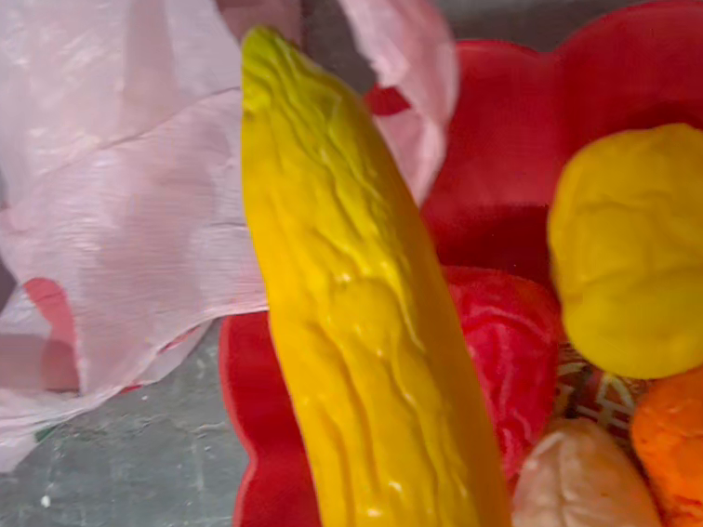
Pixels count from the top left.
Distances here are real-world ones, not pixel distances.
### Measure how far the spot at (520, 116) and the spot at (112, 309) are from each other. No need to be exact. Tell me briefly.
15 cm or so.

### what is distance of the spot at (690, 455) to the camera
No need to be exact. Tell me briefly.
17 cm from the camera.

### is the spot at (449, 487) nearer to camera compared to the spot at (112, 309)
yes

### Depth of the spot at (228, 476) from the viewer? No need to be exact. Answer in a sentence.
The depth is 28 cm.

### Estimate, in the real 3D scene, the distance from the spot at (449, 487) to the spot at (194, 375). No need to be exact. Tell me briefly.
About 23 cm.

